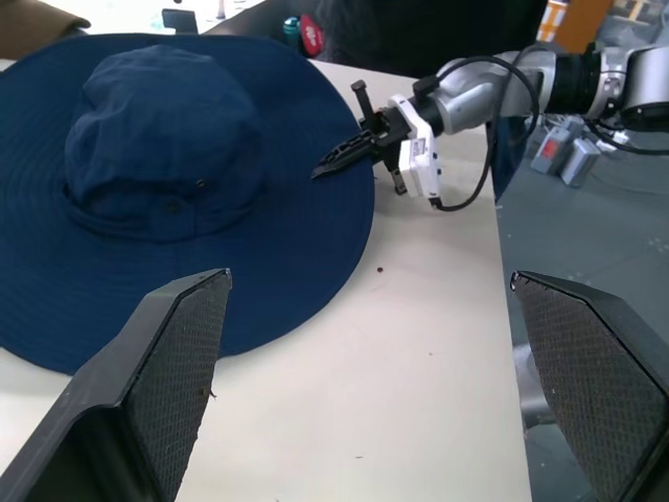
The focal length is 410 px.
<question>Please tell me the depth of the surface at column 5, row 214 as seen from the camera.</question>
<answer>31.2 centimetres.</answer>
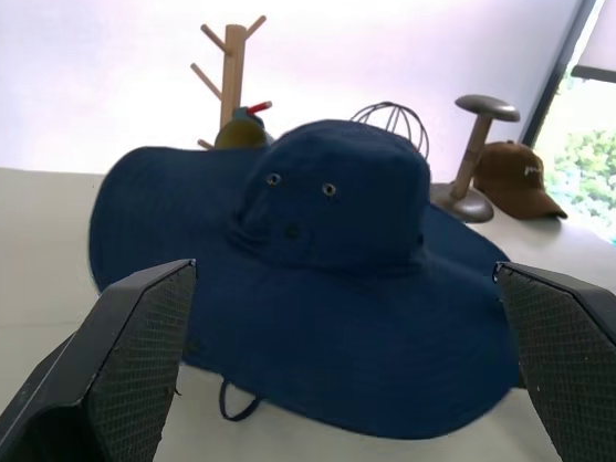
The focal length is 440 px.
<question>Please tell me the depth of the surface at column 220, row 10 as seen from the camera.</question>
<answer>70.1 centimetres.</answer>
